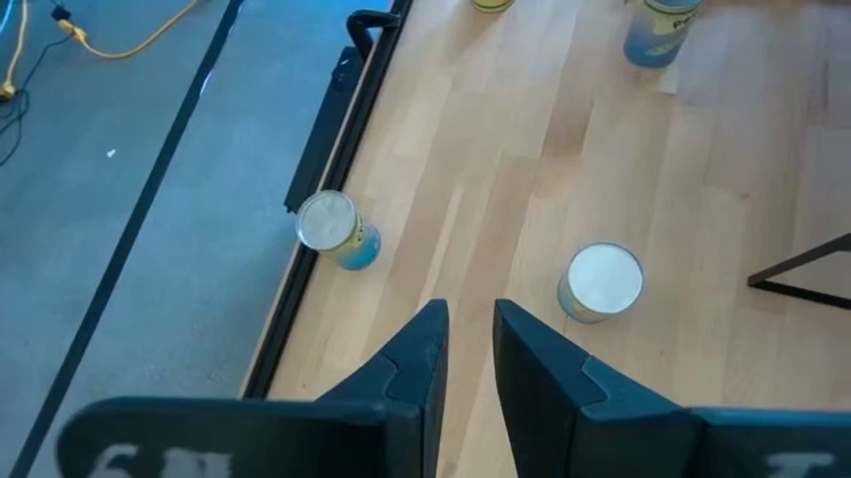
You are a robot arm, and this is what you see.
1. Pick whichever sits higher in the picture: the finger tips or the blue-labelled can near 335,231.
the blue-labelled can near 335,231
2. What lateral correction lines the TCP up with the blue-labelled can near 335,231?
left by 11.0 cm
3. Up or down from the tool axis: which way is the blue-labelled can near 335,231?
down
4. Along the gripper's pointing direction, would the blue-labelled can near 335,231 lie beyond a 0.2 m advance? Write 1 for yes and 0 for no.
1
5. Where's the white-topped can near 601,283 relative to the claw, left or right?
right
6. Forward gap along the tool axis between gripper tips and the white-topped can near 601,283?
approx. 26.4 cm
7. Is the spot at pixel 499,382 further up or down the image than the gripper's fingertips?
down
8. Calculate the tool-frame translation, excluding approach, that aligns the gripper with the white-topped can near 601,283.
right by 14.8 cm and down by 11.4 cm
